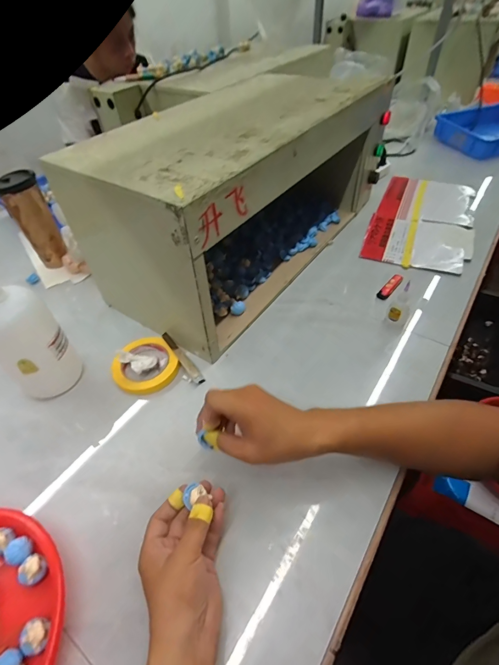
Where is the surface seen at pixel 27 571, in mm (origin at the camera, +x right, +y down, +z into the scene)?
(-237, 255, 368)

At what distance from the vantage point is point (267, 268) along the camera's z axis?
71.2cm

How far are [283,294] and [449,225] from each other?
441mm

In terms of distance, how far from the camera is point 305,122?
54.9cm

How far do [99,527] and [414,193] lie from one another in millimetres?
936

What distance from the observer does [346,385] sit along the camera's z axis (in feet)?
1.778

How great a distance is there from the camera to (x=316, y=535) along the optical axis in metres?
0.406

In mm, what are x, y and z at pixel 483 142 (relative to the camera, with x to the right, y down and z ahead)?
(682, -553, 1005)

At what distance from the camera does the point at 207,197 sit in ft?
1.340

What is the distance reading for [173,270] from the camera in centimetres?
47.5

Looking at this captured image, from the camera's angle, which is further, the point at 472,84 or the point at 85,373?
the point at 472,84

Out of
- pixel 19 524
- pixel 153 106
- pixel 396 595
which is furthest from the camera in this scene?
pixel 153 106

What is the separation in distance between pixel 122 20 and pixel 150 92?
0.383 meters

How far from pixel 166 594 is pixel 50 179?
546mm

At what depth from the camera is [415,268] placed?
2.333ft

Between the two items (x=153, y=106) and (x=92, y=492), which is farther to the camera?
(x=153, y=106)

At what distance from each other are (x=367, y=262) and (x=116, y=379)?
551 millimetres

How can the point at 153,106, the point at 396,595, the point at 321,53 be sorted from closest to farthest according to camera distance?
the point at 396,595 < the point at 153,106 < the point at 321,53

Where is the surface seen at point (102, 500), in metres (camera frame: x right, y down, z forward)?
(-0.188, 0.214, 0.440)

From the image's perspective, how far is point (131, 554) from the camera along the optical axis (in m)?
0.393

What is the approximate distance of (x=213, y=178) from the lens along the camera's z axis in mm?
423

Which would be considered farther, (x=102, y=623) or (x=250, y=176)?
(x=250, y=176)

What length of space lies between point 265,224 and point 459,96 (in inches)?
37.17
